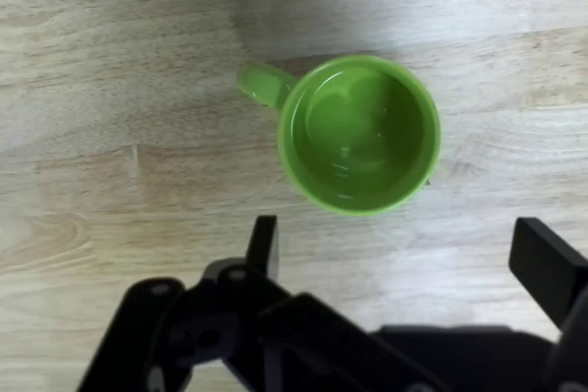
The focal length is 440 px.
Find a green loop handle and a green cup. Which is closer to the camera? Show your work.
Green loop handle: at (264, 81), depth ~ 23.9 cm
Green cup: at (359, 125), depth ~ 28.8 cm
Comparison: 23.9 < 28.8
Answer: green loop handle
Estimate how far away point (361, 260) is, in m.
0.350
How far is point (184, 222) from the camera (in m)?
0.354
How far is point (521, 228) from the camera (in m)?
0.155
